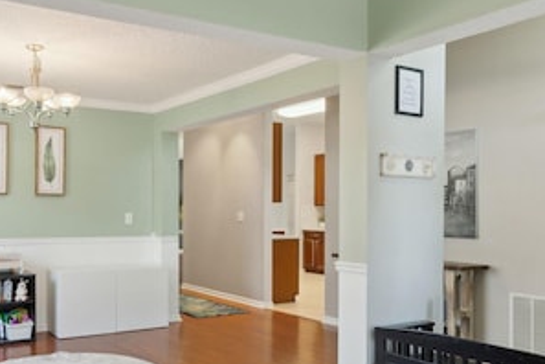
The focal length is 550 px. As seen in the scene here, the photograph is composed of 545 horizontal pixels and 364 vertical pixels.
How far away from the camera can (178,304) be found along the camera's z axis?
7065 mm

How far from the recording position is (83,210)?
20.0 feet

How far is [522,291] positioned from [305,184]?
22.4 feet

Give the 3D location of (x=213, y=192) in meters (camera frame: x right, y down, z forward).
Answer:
(-0.92, 0.16, 8.26)

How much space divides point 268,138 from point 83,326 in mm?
3367

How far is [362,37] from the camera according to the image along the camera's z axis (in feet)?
11.2

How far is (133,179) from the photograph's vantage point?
6468 millimetres

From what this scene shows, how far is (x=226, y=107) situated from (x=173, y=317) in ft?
8.59

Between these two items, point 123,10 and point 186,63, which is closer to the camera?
point 123,10

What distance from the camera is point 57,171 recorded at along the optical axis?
5.88 metres

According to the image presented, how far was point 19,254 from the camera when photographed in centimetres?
560

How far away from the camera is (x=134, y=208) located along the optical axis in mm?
6489

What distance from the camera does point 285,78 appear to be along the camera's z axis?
181 inches

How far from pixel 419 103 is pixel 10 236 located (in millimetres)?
4275

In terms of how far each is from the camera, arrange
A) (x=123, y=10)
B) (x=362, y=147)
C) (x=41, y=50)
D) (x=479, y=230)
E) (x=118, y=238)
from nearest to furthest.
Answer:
(x=123, y=10)
(x=362, y=147)
(x=41, y=50)
(x=479, y=230)
(x=118, y=238)

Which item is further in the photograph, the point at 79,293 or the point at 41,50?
the point at 79,293

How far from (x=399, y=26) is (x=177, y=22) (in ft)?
4.28

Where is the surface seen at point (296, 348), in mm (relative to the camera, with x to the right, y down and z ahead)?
(200, 1583, 5306)

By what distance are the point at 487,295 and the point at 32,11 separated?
13.7 feet

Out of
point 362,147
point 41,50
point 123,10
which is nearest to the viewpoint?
point 123,10

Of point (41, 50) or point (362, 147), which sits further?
point (41, 50)

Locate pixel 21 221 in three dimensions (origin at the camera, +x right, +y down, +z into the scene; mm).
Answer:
(-2713, 424, 5635)

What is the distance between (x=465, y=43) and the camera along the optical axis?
17.1 ft
